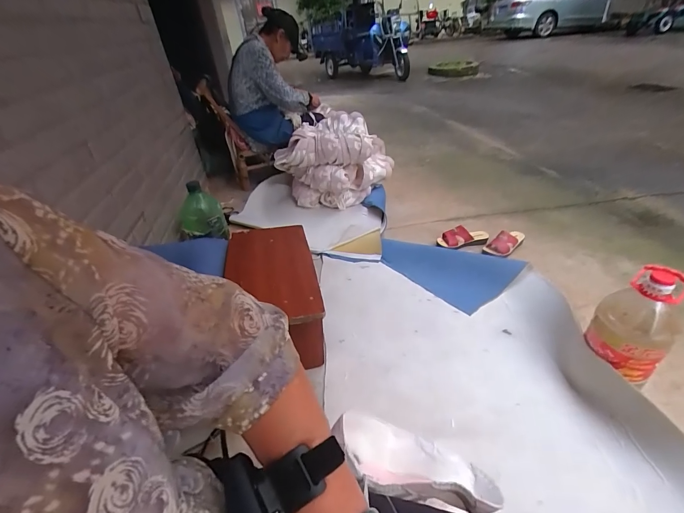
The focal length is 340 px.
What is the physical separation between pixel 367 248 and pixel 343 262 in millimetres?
123

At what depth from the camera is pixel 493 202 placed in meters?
1.661

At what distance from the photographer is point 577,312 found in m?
1.091

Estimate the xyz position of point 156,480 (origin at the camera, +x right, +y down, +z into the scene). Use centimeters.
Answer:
(-10.3, 12.5, 19.0)

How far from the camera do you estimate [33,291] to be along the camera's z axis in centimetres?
17.3

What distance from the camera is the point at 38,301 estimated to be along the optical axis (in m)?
0.175

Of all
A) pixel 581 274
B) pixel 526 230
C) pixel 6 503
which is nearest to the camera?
pixel 6 503

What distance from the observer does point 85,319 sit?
19.1 cm

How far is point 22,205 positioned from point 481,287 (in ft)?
4.217

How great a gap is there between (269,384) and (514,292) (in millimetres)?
1060

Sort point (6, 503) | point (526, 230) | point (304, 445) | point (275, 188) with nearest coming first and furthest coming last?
point (6, 503), point (304, 445), point (526, 230), point (275, 188)

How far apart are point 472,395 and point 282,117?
1.570 metres

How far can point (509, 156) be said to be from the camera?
2.234 m

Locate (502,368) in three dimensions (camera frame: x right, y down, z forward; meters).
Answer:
(0.432, 0.301, 0.915)

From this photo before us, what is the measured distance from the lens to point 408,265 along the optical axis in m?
1.371

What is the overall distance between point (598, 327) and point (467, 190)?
1.100m

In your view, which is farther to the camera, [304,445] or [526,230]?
[526,230]

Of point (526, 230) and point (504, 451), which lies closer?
point (504, 451)

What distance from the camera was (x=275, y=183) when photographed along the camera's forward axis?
194.0cm

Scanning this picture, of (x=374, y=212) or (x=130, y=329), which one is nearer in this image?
(x=130, y=329)

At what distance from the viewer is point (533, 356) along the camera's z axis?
36.73 inches

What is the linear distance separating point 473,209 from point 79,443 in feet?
5.617

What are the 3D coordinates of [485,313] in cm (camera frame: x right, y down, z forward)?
(46.4, 18.4, 110.7)
